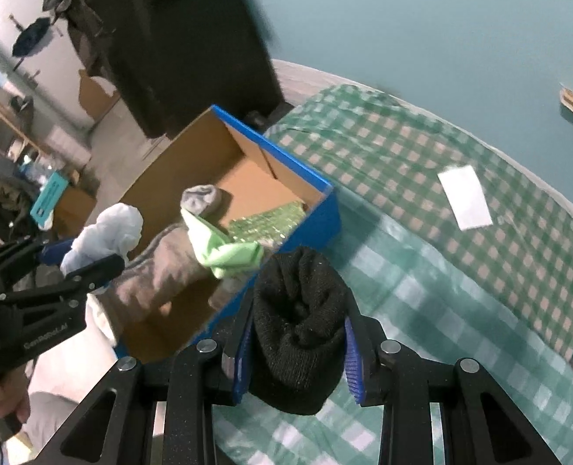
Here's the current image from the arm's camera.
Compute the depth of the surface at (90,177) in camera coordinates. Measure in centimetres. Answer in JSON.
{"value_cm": 171.9}
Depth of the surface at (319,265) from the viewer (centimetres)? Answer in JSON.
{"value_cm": 10.4}
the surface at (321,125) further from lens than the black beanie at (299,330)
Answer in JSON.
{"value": true}
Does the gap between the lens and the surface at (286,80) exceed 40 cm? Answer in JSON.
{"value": true}
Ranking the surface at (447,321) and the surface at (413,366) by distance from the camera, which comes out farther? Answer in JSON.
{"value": "surface at (447,321)"}
